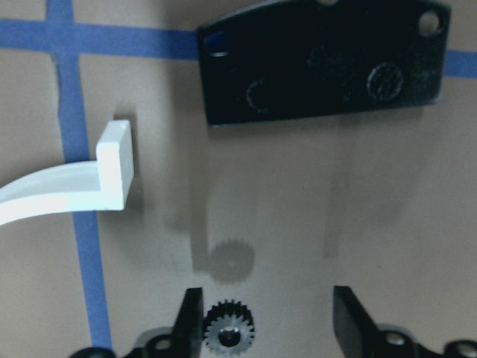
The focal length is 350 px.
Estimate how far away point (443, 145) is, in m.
0.151
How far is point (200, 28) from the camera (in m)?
0.114
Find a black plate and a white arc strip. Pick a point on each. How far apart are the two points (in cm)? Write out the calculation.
Black plate: at (321, 63), depth ≈ 12.0 cm
White arc strip: at (74, 183), depth ≈ 12.3 cm
Difference in the image plane ≈ 9.7 cm
Depth difference = 12.3 − 12.0 = 0.3 cm
Total distance = √(difference in the image plane² + depth difference²) = √(9.7² + 0.3²) = 9.7 cm
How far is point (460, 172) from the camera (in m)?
0.157
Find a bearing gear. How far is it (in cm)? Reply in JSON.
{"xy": [229, 334], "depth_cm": 15.0}
